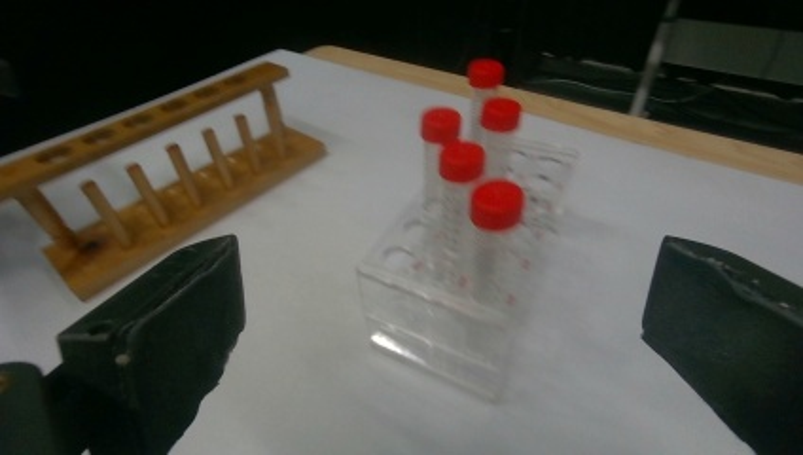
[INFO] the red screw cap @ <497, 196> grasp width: 0.8 inches
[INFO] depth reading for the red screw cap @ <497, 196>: 6.2 inches
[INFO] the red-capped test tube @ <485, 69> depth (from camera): 9.8 inches
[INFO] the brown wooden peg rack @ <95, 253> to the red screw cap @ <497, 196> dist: 12.2 inches
